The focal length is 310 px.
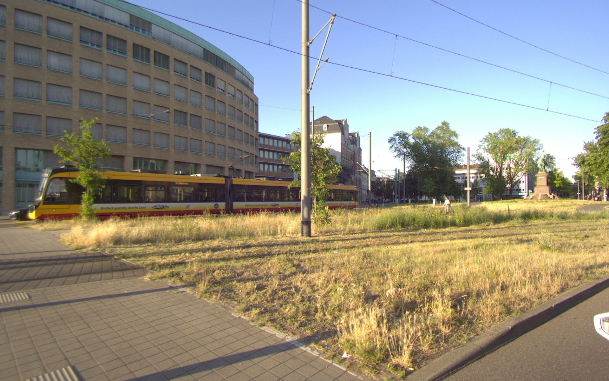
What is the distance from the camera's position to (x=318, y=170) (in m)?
16.1

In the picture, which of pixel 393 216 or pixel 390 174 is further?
pixel 390 174

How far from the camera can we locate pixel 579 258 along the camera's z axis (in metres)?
6.51

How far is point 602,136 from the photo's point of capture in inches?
1953

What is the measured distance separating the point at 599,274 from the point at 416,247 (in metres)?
3.36

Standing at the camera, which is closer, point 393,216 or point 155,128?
point 393,216

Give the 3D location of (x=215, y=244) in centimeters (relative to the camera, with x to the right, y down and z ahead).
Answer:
(-261, 141, 888)

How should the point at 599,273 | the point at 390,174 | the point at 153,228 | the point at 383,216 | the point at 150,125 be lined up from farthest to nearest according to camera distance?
the point at 390,174 > the point at 150,125 > the point at 383,216 > the point at 153,228 > the point at 599,273

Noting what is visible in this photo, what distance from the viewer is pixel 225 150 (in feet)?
176

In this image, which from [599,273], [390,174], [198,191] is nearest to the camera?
[599,273]

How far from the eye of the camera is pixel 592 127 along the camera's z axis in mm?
52057

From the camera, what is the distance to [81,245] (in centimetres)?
824

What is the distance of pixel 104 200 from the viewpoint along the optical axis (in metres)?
20.4

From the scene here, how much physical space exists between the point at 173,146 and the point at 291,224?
37.2 metres

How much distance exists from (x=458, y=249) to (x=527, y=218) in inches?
525

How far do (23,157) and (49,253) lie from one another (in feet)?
135

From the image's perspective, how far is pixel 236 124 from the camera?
56.8 meters

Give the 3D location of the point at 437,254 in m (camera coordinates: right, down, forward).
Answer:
(2.96, 1.34, 7.08)

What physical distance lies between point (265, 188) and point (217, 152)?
24.4 metres

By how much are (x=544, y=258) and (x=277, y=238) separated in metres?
6.90

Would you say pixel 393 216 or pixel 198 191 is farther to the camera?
pixel 198 191

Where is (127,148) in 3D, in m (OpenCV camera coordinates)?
(-22.65, -5.37, 39.43)

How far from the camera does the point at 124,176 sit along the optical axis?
21305 millimetres
